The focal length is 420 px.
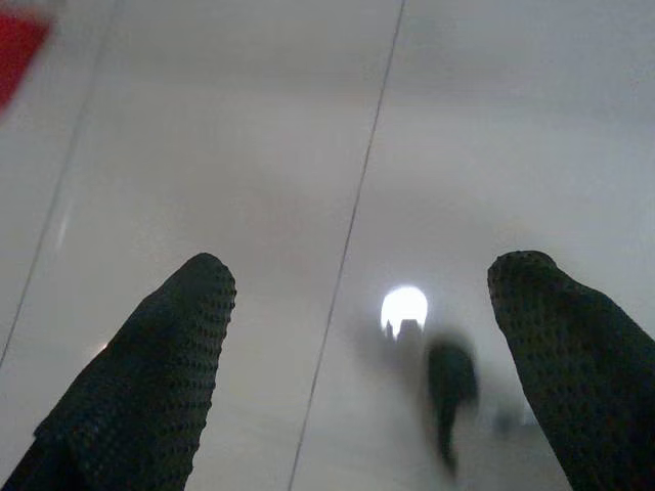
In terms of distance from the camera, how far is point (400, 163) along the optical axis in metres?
0.649

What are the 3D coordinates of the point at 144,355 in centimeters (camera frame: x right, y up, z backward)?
(-2.8, -1.7, -6.4)

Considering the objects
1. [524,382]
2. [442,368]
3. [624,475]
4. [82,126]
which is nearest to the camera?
[624,475]

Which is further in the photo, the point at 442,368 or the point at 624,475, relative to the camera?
the point at 442,368

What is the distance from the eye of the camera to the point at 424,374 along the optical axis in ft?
1.926

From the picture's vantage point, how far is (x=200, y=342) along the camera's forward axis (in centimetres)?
7.8

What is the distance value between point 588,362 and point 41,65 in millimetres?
1091

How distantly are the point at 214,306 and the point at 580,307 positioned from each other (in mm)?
69

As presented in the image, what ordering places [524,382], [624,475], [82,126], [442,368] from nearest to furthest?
[624,475] < [524,382] < [442,368] < [82,126]

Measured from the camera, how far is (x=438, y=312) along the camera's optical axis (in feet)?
1.977

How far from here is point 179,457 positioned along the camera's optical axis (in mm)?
69

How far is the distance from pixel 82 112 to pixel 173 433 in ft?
3.074

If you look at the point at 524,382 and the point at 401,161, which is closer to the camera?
the point at 524,382

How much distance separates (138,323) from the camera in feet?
0.232

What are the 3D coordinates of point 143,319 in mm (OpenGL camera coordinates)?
(-32, -13, -72)

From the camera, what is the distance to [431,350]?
592mm

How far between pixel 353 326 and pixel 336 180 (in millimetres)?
232

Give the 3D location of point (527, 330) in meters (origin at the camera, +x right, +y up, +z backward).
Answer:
(0.040, -0.017, -0.084)

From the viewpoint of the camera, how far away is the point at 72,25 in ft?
2.838

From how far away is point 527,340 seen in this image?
0.275ft

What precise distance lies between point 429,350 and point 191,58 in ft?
2.344

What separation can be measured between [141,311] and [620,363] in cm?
7.8

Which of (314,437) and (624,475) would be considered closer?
(624,475)
